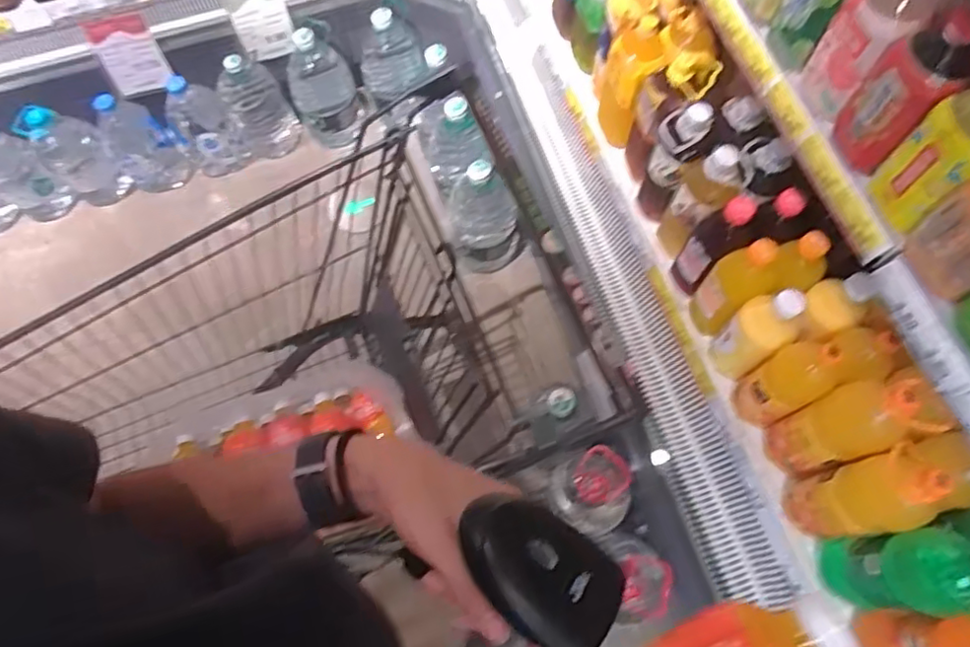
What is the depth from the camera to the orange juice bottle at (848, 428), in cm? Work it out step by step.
Edges: (764, 450), (938, 394)
Real size across the line of sight ~ 26.8 cm
Apparent size = sqrt((938 - 764)**2 + (450 - 394)**2) = 183 px
Focal length ~ 620 px
Depth = focal length * real size / apparent size = 620 * 26.8 / 183 = 90.8 cm
